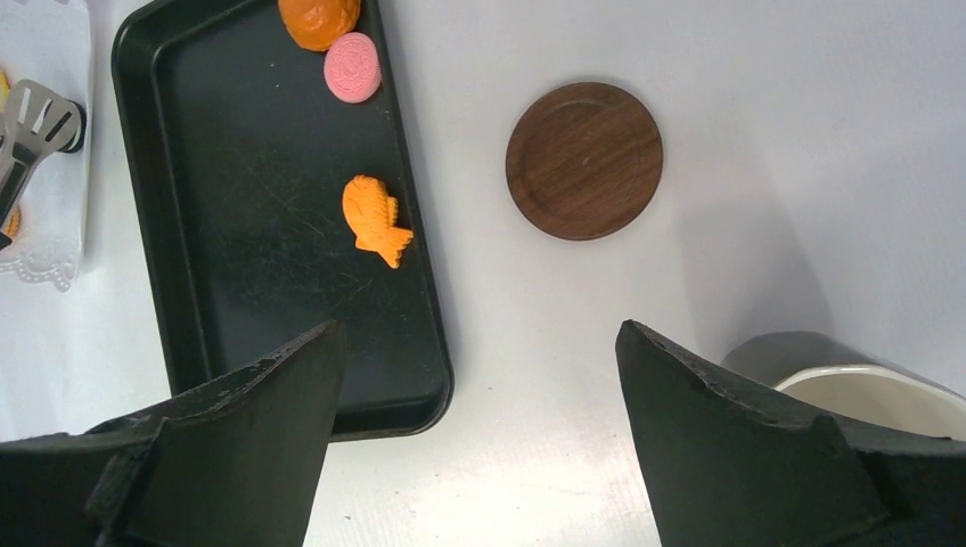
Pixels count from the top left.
**Question:** quick one: x, y, z of the orange pastry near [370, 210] from the camera in inches? axes x right, y forward, z up.
**Answer:** (-3.0, 12.4, 1.6)

**Question:** xyz of the pink cookie relative to the camera, in inches, axes x right, y forward, z up.
**Answer:** (-3.5, 12.8, 5.2)

